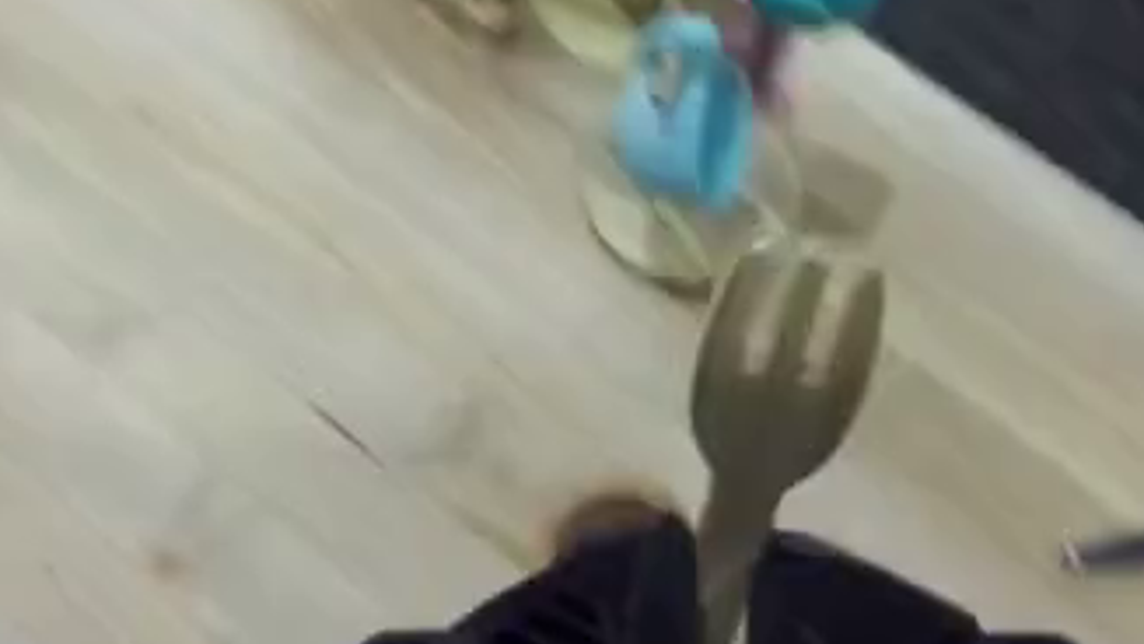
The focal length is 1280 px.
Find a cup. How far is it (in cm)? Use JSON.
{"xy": [683, 117], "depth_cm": 46.1}
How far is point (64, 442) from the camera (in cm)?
51.2
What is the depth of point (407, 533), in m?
0.51
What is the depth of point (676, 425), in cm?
54.4
